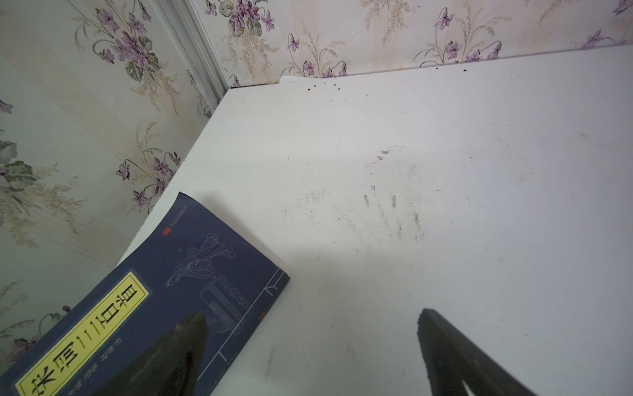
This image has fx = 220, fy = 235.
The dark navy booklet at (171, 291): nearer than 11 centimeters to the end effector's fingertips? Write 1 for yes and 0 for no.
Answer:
0
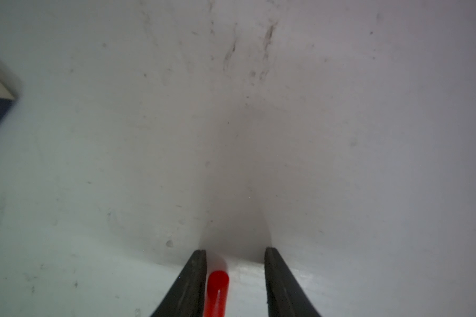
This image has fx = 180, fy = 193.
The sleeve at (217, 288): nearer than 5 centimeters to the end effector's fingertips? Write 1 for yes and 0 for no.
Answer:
1
